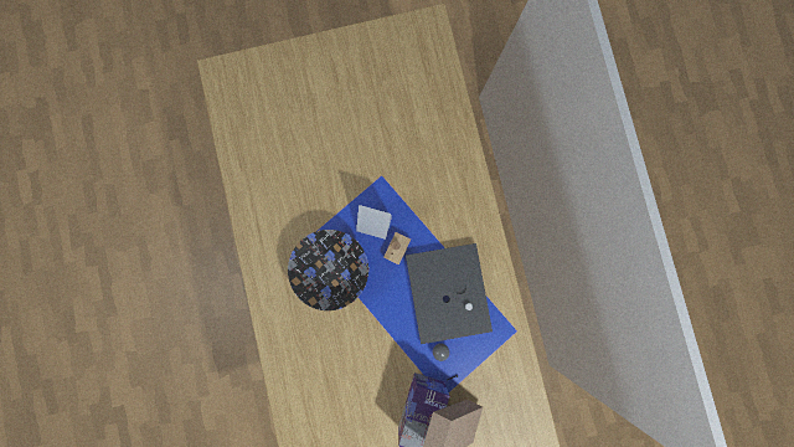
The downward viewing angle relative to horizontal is 85 degrees.
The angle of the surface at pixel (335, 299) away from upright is 45 degrees.
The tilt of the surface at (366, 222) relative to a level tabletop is 61 degrees.
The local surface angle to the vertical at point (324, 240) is 45 degrees.
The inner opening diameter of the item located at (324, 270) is 180 mm.
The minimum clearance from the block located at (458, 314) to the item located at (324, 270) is 94 mm.
